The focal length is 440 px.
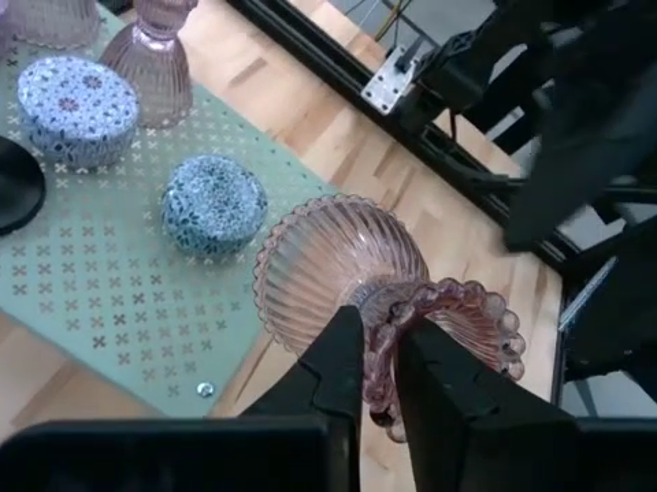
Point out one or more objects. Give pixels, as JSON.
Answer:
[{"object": "pink holder", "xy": [341, 267]}]

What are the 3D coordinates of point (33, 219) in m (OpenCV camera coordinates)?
(-0.165, -0.015, 0.250)

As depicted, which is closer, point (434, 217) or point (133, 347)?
point (133, 347)

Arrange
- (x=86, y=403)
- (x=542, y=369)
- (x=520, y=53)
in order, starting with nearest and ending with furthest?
(x=86, y=403) → (x=542, y=369) → (x=520, y=53)

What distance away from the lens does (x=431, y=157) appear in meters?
0.66

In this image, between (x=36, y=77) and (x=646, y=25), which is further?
(x=36, y=77)

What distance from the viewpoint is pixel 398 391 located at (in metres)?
0.09

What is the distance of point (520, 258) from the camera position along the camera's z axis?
67.4 cm

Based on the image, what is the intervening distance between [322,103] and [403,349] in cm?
57.6

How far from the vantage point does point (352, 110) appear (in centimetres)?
64.5

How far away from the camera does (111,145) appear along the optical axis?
10.21 inches

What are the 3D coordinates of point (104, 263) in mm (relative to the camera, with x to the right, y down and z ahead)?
(-129, 10, 257)

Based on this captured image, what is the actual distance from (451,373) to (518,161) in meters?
0.87

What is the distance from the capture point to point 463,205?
2.195 feet

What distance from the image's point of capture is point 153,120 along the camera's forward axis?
0.31 m

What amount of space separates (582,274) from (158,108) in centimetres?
64.0

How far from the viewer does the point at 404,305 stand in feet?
0.36

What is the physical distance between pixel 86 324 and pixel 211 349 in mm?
68
